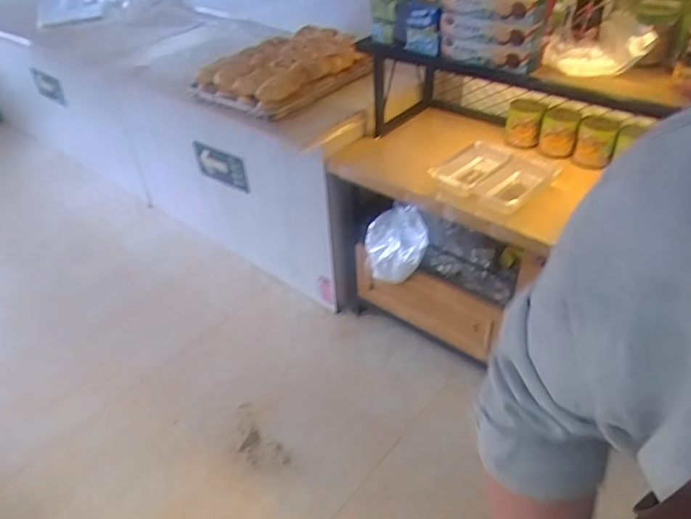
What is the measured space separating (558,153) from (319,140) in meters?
0.661

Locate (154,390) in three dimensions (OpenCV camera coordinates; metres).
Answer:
(-0.584, 0.402, 1.654)

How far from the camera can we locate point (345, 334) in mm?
1868

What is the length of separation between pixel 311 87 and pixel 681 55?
91.1 cm

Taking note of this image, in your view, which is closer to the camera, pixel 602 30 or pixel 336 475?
pixel 602 30

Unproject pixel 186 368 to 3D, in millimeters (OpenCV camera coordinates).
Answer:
(-507, 345, 1715)

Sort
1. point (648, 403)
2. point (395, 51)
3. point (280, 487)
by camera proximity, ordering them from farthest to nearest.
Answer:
point (280, 487) → point (395, 51) → point (648, 403)

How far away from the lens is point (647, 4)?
1.139 meters

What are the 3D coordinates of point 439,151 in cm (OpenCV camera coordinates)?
(28.1, -32.3, 161.3)

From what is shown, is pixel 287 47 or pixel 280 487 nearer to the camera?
pixel 280 487

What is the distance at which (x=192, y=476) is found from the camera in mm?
1500

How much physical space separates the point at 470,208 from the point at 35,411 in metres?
1.486

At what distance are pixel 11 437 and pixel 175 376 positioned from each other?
20.93 inches

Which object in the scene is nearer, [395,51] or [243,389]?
[395,51]

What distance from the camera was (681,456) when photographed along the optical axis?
23.6 cm

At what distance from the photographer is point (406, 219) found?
1.529 m

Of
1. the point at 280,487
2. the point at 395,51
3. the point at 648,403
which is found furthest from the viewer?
the point at 280,487

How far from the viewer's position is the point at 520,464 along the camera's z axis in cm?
43.9

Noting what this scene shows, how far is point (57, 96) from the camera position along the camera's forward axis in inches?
95.35

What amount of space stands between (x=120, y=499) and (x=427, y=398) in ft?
2.956

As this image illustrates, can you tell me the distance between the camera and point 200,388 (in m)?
1.680

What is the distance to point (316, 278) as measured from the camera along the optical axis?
186.9 centimetres

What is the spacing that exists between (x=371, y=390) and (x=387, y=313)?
0.303 m
